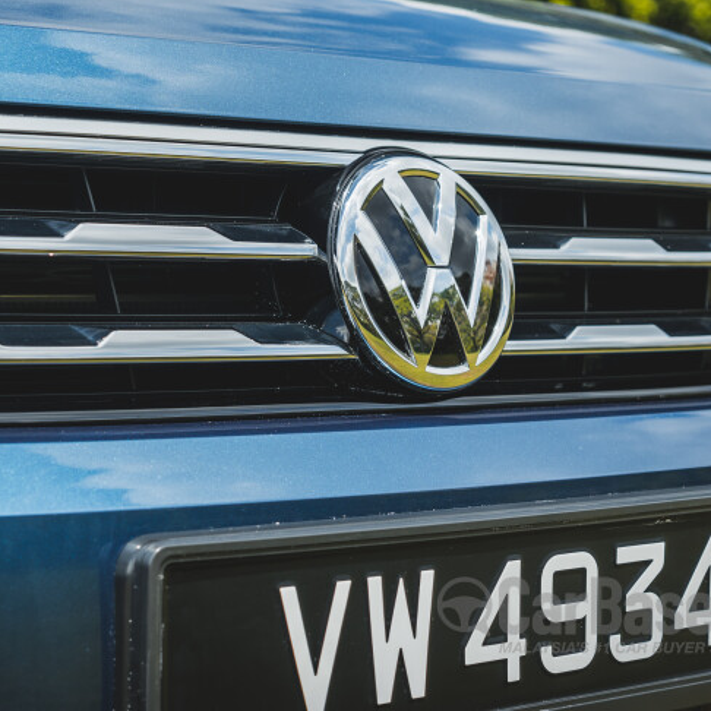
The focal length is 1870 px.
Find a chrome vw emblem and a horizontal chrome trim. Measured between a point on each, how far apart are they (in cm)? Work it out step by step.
Chrome vw emblem: at (422, 269), depth ~ 106.8 cm
Horizontal chrome trim: at (148, 144), depth ~ 103.1 cm
Difference in the image plane ~ 17.0 cm
Depth difference = 106.8 - 103.1 = 3.7 cm
Distance = sqrt(difference in the image plane**2 + depth difference**2) = sqrt(17.0**2 + 3.7**2) = 17.4 cm
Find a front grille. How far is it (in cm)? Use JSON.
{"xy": [177, 268], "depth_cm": 106.5}
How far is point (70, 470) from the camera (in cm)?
96.3
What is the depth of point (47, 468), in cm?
96.0
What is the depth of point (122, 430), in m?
1.002
